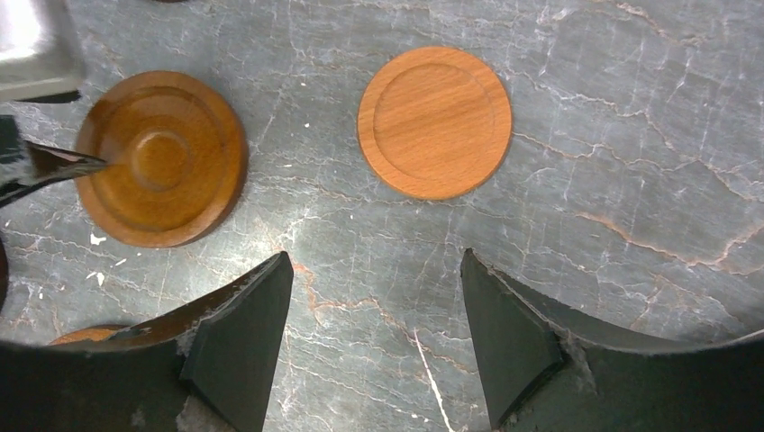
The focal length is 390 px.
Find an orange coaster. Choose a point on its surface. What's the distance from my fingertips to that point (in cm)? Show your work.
Where the fingertips would meet: pixel (375, 261), depth ≈ 15.0 cm
Orange coaster: pixel (433, 112), depth ≈ 22.7 cm
Ahead = object depth − fingertip depth = 22.7 − 15.0 = 7.7 cm
Right of the fingertips ≈ 3.3 cm
Down from the fingertips ≈ -7.8 cm
Total distance = √(ahead² + right² + down²) = √(7.7² + 3.3² + (-7.8)²) = 11.4 cm
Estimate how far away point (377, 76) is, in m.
0.229
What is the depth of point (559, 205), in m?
0.224
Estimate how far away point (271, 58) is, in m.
0.244
